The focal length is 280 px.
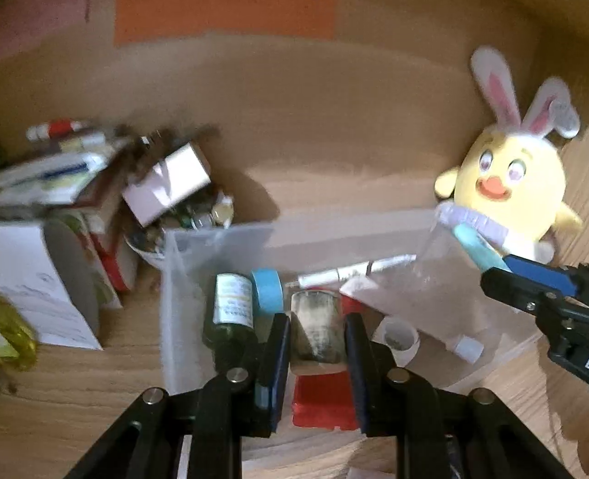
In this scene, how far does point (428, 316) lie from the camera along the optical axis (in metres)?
0.235

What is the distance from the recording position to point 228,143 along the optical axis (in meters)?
0.274

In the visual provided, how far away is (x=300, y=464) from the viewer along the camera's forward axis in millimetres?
145

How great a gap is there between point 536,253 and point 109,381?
43.5 centimetres

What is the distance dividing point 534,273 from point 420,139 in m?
0.241

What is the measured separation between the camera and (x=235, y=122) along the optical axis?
0.262m

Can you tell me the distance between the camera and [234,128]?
0.265 m

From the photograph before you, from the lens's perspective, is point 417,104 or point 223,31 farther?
point 417,104

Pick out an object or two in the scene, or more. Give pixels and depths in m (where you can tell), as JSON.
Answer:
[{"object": "worn jar", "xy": [317, 331], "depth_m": 0.111}, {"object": "dark bottle", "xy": [230, 317], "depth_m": 0.182}, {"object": "clear bin", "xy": [183, 291]}, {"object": "blue tape roll", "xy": [269, 292], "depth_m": 0.212}, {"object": "pen", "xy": [356, 271], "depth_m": 0.264}]

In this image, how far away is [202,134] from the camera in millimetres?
260

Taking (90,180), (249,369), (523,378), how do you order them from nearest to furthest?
(249,369), (90,180), (523,378)

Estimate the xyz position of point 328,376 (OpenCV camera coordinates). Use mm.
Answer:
(21, 91, 170)

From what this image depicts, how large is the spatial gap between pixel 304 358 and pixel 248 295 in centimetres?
10.6

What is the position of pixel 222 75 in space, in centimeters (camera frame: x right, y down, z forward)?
(-7.1, -15.3, 22.7)

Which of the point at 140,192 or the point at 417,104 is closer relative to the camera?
the point at 140,192

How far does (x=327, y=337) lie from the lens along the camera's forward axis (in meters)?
0.109

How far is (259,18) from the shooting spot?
19.7 centimetres

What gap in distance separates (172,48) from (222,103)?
0.077 m
